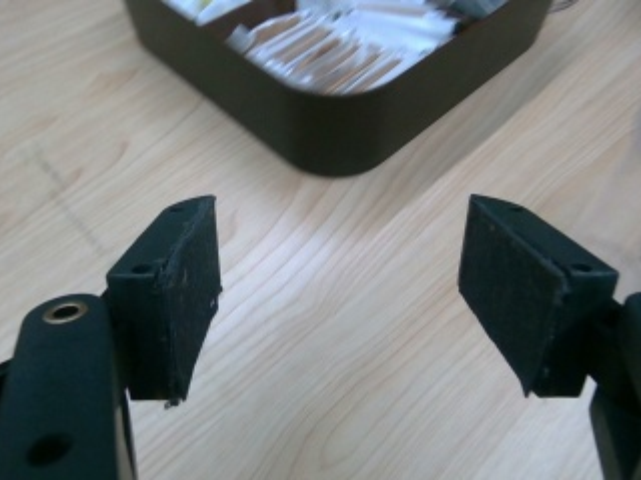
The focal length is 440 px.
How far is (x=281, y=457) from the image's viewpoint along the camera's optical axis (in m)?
0.185

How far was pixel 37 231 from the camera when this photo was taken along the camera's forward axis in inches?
9.72

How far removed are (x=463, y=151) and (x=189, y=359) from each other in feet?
0.787

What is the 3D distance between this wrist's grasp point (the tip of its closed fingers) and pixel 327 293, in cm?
11.7

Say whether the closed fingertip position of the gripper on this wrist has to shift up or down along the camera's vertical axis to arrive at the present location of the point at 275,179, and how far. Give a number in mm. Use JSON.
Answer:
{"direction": "up", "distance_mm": 39}

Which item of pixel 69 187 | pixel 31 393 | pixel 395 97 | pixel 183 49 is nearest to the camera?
pixel 31 393

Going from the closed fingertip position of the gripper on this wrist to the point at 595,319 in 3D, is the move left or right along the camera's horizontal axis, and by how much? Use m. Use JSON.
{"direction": "right", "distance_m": 0.040}

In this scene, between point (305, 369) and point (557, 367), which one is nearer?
point (557, 367)

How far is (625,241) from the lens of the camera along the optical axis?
24.1 centimetres

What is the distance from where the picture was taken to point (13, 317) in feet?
0.717

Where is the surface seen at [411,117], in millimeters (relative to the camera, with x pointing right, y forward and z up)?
(54, 259, 73)

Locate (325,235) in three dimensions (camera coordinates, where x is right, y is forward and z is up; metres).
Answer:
(0.003, 0.245, 0.003)

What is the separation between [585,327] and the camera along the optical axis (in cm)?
7.7

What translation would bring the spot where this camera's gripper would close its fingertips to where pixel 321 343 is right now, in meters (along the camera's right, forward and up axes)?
(-0.007, 0.100, -0.048)

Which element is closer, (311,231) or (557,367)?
(557,367)

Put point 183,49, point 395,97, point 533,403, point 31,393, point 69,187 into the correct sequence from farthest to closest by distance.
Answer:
point 183,49, point 69,187, point 395,97, point 533,403, point 31,393

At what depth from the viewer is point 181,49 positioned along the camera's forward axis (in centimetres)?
29.0

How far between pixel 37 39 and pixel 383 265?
0.341m

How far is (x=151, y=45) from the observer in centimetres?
32.3

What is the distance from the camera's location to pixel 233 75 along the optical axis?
25.7cm

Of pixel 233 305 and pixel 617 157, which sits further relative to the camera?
pixel 617 157

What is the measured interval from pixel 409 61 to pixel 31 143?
0.817ft

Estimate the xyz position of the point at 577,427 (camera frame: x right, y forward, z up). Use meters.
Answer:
(0.113, 0.191, -0.082)

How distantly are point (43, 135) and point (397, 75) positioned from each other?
236 millimetres

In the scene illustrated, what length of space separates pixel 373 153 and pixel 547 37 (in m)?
0.205

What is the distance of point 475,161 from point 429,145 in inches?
1.19

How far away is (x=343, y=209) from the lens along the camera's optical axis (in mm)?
254
